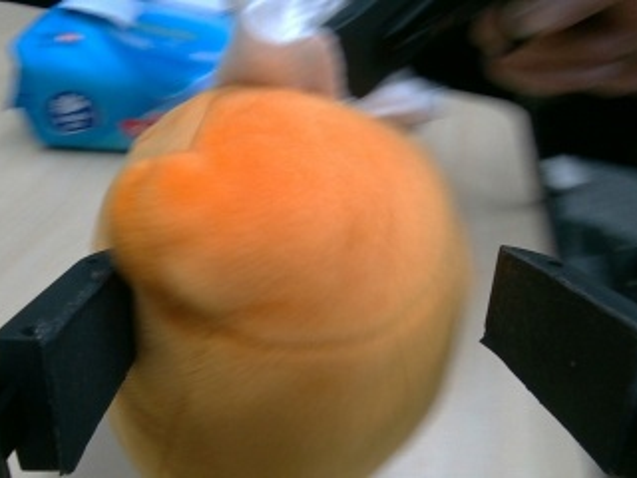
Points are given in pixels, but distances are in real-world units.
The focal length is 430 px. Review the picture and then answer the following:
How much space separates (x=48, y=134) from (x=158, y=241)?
24.5cm

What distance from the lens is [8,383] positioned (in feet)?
0.185

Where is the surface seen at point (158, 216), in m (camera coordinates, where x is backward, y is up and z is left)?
(-0.085, 0.005, 0.033)

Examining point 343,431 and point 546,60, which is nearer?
point 343,431

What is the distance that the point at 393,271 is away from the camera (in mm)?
103

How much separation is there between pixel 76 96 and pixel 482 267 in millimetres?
267

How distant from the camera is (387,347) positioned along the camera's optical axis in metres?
0.101

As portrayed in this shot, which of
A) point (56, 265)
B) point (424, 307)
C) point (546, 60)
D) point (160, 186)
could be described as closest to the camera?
point (160, 186)

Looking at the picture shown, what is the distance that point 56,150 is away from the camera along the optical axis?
28.3 cm

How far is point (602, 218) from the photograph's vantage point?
148.7 cm

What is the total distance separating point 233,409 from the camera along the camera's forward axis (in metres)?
0.092

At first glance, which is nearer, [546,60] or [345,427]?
[345,427]

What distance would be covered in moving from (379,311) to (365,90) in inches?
2.66

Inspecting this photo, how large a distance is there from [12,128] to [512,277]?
340mm

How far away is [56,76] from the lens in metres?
0.247

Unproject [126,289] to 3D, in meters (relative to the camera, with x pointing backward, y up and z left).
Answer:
(-0.080, -0.010, 0.037)

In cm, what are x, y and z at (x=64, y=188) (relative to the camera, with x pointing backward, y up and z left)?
(-25.6, 3.2, 15.9)

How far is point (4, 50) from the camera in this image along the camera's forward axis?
377mm

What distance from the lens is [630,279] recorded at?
128.5cm

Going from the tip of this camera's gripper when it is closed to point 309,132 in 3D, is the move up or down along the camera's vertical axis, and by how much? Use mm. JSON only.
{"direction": "up", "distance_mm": 33}

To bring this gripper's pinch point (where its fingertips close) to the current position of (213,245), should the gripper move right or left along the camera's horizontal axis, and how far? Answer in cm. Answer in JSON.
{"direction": "left", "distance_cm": 1.9}

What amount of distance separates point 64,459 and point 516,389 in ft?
0.648

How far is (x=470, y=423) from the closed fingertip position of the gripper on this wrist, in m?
0.124

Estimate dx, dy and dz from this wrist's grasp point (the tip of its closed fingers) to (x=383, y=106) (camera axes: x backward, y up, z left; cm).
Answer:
(-2.3, 4.9, -2.1)

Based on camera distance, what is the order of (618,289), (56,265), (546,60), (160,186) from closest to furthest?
(160,186) → (546,60) → (56,265) → (618,289)

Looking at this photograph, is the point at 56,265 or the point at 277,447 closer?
the point at 277,447
